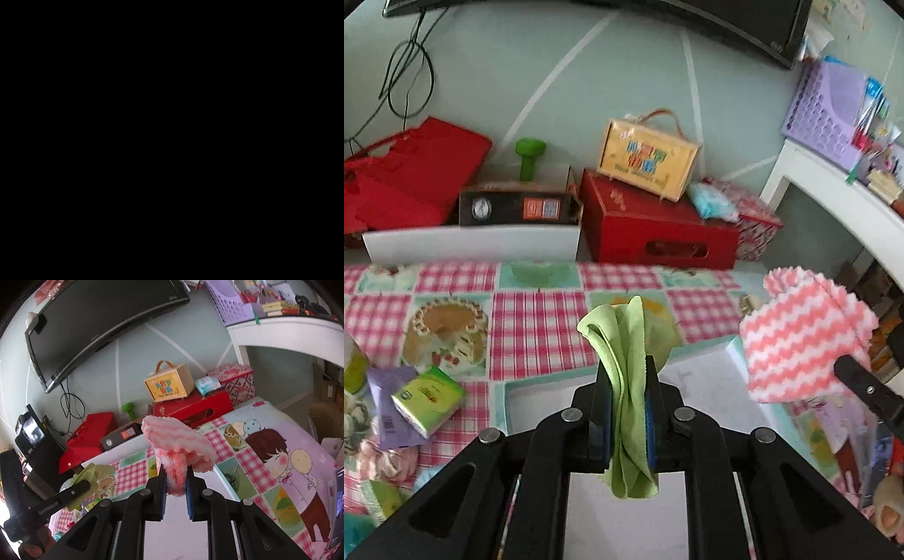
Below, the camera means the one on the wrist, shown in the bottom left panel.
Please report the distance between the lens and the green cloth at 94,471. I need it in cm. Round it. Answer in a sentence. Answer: From where the picture was taken, the green cloth at 94,471 is about 19cm away.
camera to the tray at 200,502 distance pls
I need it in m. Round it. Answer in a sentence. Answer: The estimated depth of the tray at 200,502 from the camera is 0.07m.
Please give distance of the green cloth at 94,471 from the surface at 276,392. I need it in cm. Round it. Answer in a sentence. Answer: The Euclidean distance from the green cloth at 94,471 to the surface at 276,392 measures 116cm.
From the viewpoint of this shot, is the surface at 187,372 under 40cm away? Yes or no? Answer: No.
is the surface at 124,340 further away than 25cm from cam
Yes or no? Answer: Yes.
